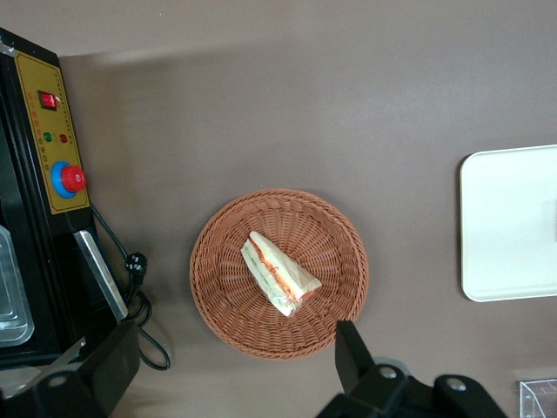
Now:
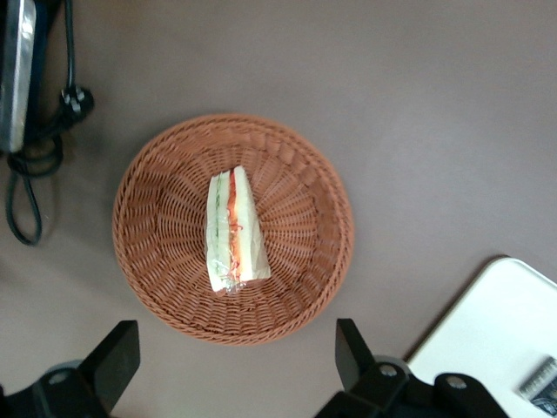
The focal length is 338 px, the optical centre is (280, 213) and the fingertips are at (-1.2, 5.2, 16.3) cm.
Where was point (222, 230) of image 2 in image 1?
[267, 277]
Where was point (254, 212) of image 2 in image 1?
[280, 252]
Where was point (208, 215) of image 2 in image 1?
[254, 274]
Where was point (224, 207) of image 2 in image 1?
[259, 263]
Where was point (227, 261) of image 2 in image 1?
[282, 293]
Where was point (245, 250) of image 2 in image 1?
[288, 279]
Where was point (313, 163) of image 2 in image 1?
[291, 198]
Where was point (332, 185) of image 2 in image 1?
[313, 202]
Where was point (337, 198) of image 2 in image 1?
[322, 207]
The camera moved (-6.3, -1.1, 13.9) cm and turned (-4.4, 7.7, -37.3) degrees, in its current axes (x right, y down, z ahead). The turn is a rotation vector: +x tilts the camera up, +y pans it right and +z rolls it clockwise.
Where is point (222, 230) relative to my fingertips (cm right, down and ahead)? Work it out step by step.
Match in image 1: (267, 277)
Lens distortion: small
Corrected for the turn = (267, 277) rotated by (4.4, -7.7, 37.3) degrees = (196, 218)
Disparity in x = 196 − 222 = -26 px
Pixels from centre = 196 − 280 = -84 px
Depth = (focal length × move right − pixels from centre × move ahead) ÷ disparity = (338 × (-6.3) − (-84) × 13.9) ÷ (-26) = (-2129.4 − (-1167.6)) ÷ (-26) = -961.8 ÷ (-26) = 37.0 cm
Right of the camera = (x − centre x) × depth ÷ focal length = (222 − 280) × 37.0 ÷ 338 = -6.3 cm
Down from the camera = (y − centre y) × depth ÷ focal length = (230 − 213) × 37.0 ÷ 338 = 1.9 cm
Offset = (right, down, depth) − fingertips = (-6.3, 1.9, 37.0) − (-1.2, 5.2, 16.3) = (-5.1, -3.3, 20.7) cm
Between the fingers? no
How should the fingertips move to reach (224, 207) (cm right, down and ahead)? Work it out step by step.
Match in image 1: (259, 263)
Lens distortion: small
Corrected for the turn = (259, 263) rotated by (4.4, -7.7, 37.3) degrees = (198, 202)
Disparity in x = 198 − 224 = -26 px
Pixels from centre = 198 − 280 = -82 px
Depth = (focal length × move right − pixels from centre × move ahead) ÷ disparity = (338 × (-6.3) − (-82) × 13.9) ÷ (-26) = (-2129.4 − (-1139.8)) ÷ (-26) = -989.6 ÷ (-26) = 38.1 cm
Right of the camera = (x − centre x) × depth ÷ focal length = (224 − 280) × 38.1 ÷ 338 = -6.3 cm
Down from the camera = (y − centre y) × depth ÷ focal length = (207 − 213) × 38.1 ÷ 338 = -0.7 cm
Offset = (right, down, depth) − fingertips = (-6.3, -0.7, 38.1) − (-1.2, 5.2, 16.3) = (-5.1, -5.9, 21.8) cm
Between the fingers? no
